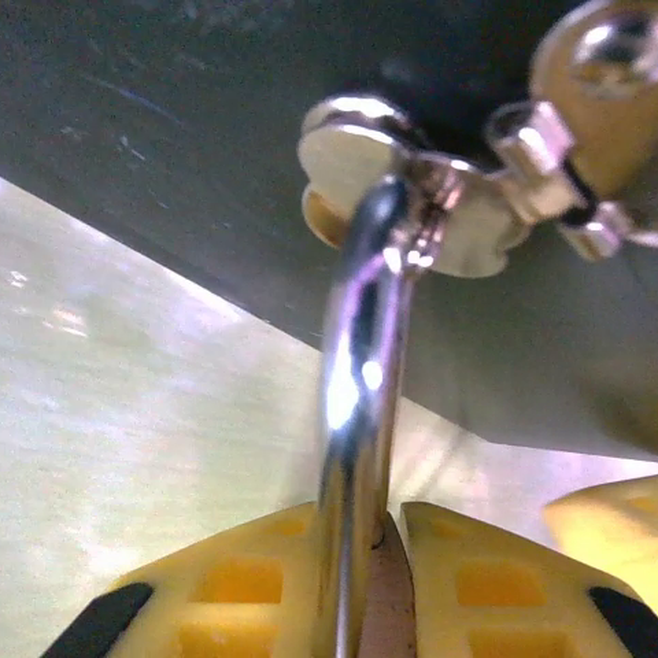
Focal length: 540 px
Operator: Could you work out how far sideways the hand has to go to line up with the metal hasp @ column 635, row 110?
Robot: right by 0.8 inches
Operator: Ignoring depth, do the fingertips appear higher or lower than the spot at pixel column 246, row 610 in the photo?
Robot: higher
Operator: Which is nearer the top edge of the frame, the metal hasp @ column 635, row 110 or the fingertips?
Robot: the metal hasp @ column 635, row 110
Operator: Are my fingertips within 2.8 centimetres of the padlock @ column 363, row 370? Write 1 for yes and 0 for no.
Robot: 0
